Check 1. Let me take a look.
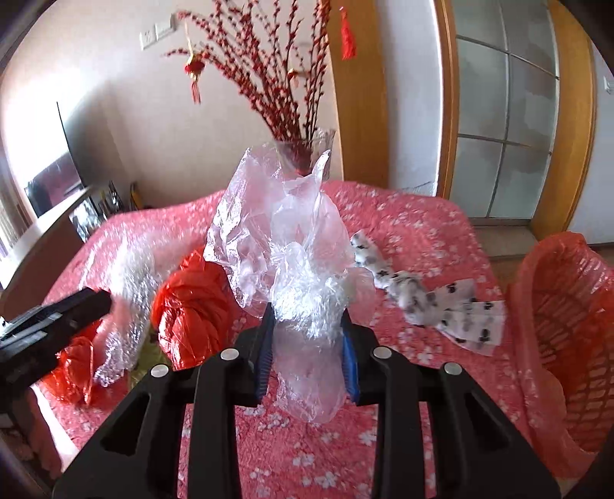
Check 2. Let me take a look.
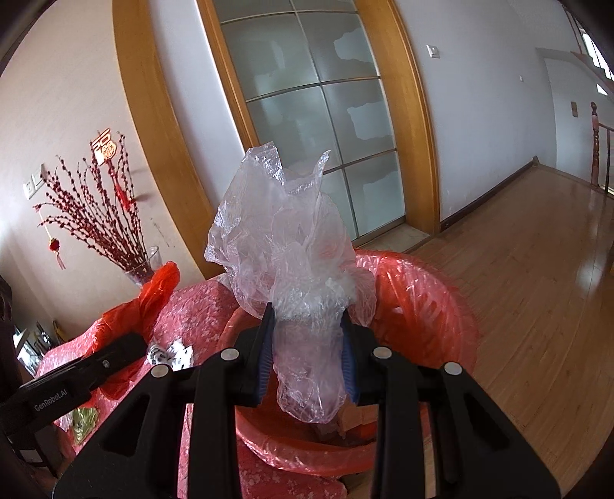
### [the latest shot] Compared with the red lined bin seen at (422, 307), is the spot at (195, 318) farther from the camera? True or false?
true

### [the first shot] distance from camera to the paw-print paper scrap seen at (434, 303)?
6.0 in

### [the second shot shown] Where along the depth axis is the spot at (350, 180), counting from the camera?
54.1 in

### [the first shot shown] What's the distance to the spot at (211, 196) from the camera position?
13.0 in

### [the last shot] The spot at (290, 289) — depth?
4.3 in

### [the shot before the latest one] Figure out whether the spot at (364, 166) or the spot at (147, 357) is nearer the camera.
the spot at (147, 357)

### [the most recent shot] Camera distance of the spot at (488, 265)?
42.1 in

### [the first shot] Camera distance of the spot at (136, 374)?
5.5 in

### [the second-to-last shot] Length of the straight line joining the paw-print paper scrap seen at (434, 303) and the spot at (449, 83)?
29.9 in

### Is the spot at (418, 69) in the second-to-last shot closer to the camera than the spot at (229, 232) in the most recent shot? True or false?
false

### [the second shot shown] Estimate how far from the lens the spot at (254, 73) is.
36.3 in

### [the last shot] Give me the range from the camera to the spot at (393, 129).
51.4 in

